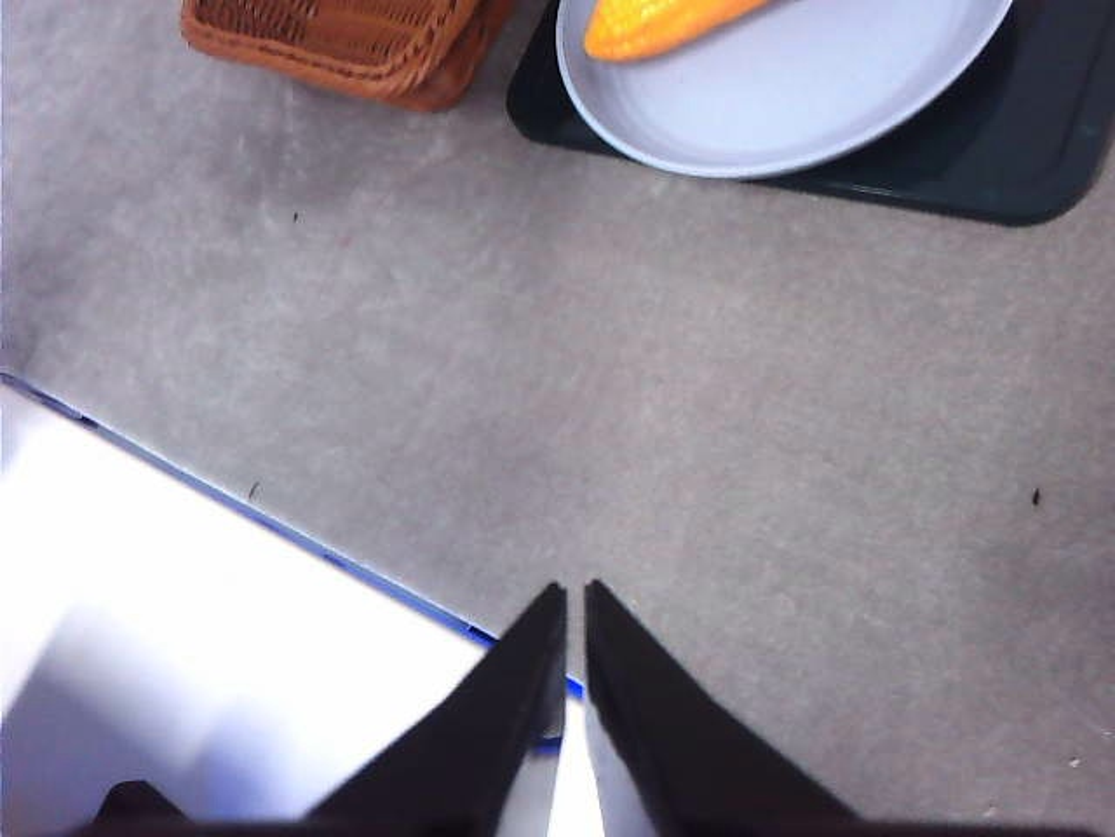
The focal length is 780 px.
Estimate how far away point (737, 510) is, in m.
0.306
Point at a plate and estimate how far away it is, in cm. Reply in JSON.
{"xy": [784, 96], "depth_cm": 34.8}
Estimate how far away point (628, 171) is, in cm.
37.3
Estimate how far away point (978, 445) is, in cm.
28.1
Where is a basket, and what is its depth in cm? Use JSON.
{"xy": [340, 42], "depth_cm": 46.3}
